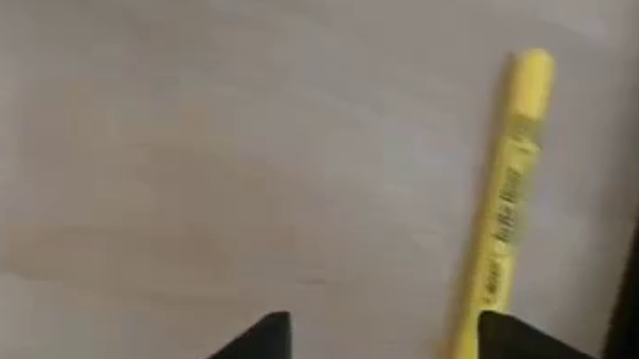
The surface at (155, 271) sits fourteen centimetres from the camera.
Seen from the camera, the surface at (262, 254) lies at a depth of fifteen centimetres.
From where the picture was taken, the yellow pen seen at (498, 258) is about sixteen centimetres away.
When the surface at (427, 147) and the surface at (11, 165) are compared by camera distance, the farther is the surface at (427, 147).
